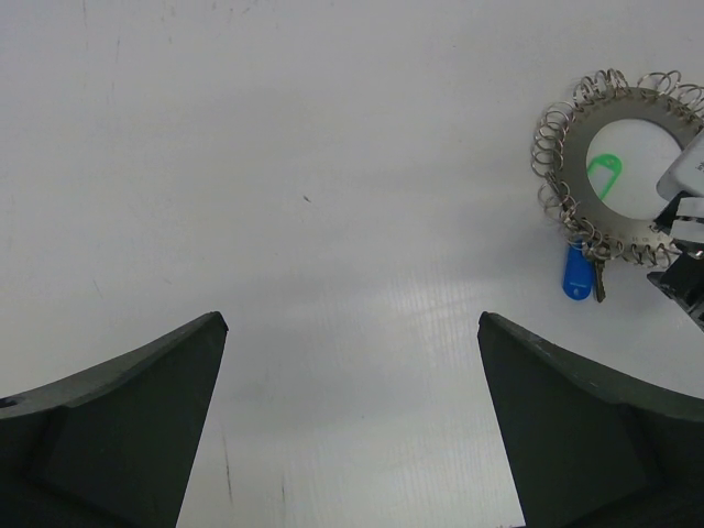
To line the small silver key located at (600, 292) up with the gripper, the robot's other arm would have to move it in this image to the left.
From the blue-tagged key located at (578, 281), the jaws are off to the left as seen in the photo.
